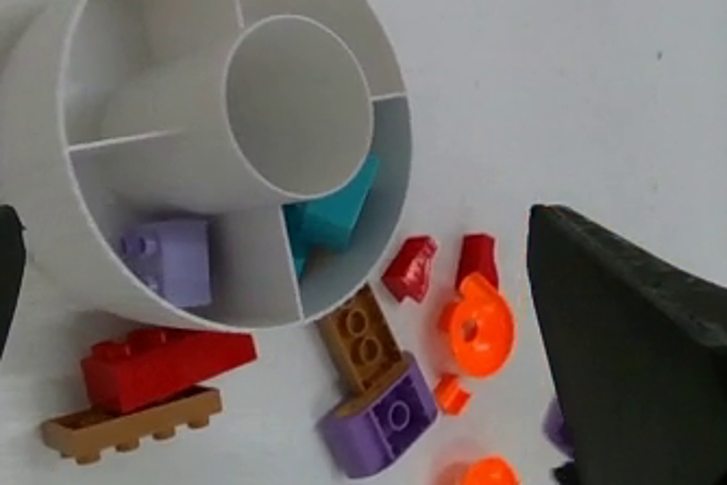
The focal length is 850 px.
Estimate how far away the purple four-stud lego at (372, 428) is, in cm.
42.5
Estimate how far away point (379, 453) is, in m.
0.41
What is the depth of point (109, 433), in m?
0.32
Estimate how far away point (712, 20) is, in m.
0.71
